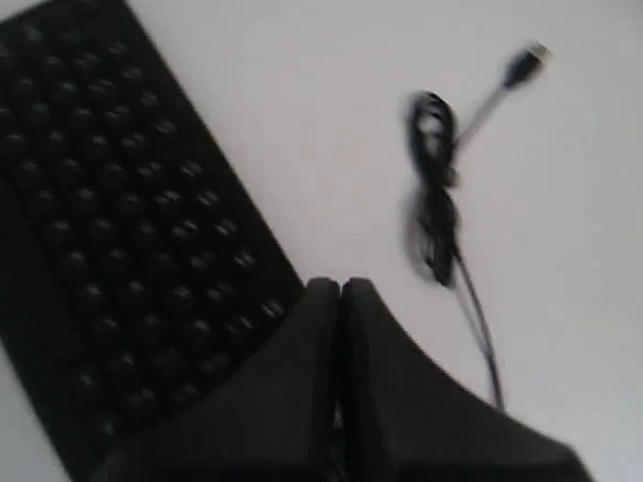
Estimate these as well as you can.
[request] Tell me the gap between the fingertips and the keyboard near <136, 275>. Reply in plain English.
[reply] approx 196 mm
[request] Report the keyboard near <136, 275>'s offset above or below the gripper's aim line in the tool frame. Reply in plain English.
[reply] Move 67 mm down.
